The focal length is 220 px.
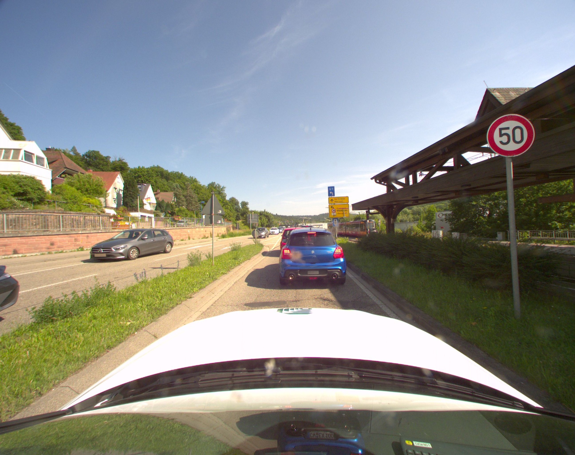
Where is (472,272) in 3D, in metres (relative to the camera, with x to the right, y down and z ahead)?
(3.90, 0.97, 4.64)

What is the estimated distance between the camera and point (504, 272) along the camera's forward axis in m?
4.14

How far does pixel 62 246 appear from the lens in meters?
13.3

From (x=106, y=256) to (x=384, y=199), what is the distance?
13.5m

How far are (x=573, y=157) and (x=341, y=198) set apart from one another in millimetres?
15108

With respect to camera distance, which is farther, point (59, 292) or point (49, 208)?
point (49, 208)

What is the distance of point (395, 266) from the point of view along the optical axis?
6979 mm

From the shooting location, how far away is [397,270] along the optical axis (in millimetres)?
6377

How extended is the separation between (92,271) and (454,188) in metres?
13.2

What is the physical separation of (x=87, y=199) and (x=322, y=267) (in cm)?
3066

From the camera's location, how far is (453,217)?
33.2 meters

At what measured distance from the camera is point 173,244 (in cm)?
1397

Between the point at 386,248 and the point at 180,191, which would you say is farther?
the point at 180,191

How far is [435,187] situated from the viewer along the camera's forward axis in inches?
272

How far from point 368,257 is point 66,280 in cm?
1021

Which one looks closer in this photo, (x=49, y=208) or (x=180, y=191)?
(x=49, y=208)

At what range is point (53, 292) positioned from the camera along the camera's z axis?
532cm

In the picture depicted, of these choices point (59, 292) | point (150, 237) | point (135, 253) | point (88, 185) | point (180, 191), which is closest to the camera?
point (59, 292)

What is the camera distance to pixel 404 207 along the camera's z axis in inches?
510

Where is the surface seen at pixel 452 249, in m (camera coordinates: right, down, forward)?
(4.08, 0.58, 5.45)

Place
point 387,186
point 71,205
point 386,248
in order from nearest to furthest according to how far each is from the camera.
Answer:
1. point 386,248
2. point 387,186
3. point 71,205

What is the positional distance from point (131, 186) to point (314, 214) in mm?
52374

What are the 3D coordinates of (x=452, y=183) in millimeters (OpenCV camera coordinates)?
(4669, -1227, 6251)
